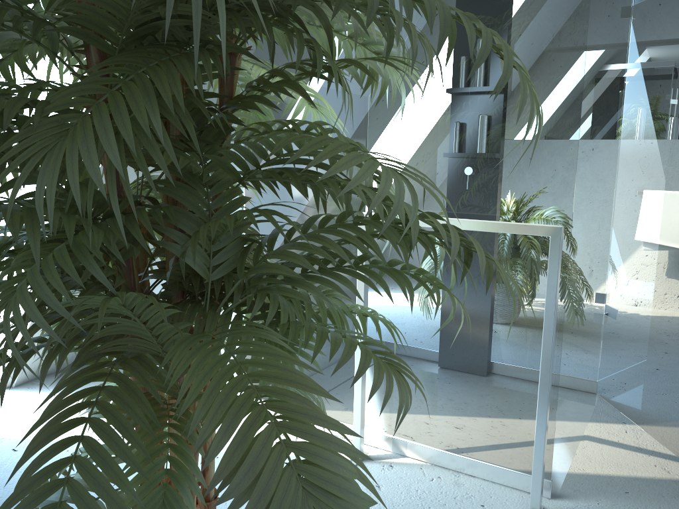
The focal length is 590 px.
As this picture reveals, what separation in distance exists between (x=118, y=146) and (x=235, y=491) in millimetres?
386

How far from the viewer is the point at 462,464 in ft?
6.44

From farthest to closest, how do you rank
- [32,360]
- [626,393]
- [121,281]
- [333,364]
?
[32,360] > [626,393] > [333,364] > [121,281]

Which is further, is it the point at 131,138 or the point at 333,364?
the point at 333,364

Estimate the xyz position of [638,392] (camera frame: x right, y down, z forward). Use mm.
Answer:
(1198, 551, 2353)

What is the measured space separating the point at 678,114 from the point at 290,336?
1951mm

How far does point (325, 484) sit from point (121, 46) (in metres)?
0.62

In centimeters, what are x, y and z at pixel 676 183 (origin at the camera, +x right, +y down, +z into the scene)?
(122, -26, 213)

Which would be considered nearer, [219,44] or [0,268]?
[219,44]

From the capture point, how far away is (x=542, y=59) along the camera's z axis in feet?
5.53

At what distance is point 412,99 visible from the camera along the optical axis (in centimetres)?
190

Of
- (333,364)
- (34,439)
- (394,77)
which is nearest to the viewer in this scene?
(34,439)

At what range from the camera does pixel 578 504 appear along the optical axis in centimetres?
180

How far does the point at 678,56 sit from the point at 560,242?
1.07 metres

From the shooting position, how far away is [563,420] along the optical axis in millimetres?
2397

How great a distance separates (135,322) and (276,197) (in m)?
1.52

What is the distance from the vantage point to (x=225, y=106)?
2.78 ft

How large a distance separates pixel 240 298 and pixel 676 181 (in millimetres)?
1920

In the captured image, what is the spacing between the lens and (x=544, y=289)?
69.3 inches

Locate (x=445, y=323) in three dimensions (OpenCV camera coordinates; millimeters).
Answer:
(170, 110, 940)

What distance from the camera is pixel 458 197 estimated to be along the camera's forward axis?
6.11ft

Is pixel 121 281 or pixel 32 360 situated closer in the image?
pixel 121 281

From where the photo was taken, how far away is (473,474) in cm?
195
